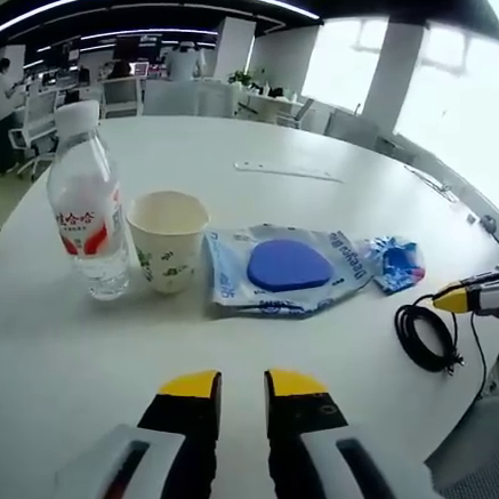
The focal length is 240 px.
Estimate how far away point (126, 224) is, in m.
0.295
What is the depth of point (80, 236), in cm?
14.9
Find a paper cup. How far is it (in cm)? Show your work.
Position in the image: (166, 219)
Edges: (161, 191), (186, 286)
Span in pixels = sqrt((186 - 161)^2 + (286 - 191)^2) = 98 px
Real span: about 9.5 cm
Depth = focal length * real span / span in pixels = 240 * 9.5 / 98 = 23.3 cm
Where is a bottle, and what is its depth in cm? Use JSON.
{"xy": [82, 185], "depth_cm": 12.8}
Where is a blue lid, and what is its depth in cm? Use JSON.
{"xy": [283, 265], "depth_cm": 27.6}
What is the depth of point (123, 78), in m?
1.644
